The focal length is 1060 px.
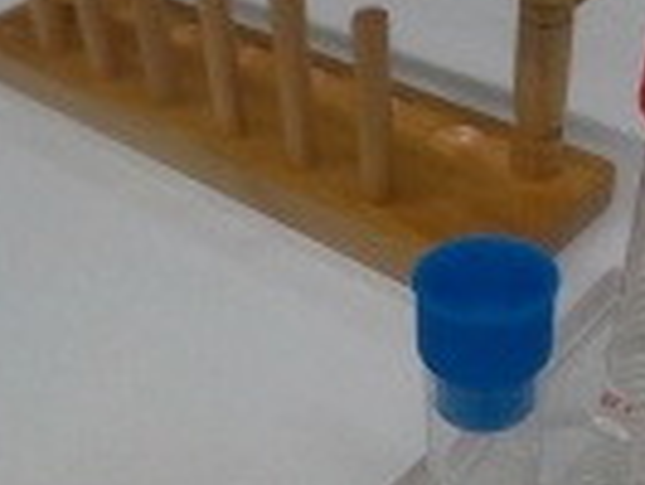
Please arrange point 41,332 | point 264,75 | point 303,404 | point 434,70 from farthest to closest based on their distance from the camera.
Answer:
point 434,70, point 264,75, point 41,332, point 303,404

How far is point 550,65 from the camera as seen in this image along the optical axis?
286 mm

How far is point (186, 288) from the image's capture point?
0.302m

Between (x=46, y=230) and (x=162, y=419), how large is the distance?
0.094 metres

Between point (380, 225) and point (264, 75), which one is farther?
point (264, 75)

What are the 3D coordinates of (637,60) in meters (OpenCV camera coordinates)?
(0.112, -0.064, 0.389)

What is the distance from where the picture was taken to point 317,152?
325mm

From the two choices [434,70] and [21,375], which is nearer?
[21,375]

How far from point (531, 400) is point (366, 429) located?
0.444 feet

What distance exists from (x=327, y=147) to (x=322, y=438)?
0.350 feet

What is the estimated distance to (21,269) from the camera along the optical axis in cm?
31.4

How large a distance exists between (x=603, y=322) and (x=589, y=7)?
274mm

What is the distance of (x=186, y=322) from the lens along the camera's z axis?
11.43 inches

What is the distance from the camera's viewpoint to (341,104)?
1.140 ft

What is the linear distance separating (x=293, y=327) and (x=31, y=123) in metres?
0.148

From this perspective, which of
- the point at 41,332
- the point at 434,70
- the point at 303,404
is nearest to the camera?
the point at 303,404

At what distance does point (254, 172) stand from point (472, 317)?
0.699ft

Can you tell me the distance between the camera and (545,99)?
292 mm

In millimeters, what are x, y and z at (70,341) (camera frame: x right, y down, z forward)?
(-69, 28, 287)

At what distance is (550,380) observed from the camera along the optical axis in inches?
6.57

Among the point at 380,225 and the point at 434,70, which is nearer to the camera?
the point at 380,225

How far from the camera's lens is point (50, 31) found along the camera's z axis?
0.382m

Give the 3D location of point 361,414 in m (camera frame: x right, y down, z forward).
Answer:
(0.009, 0.043, 0.260)
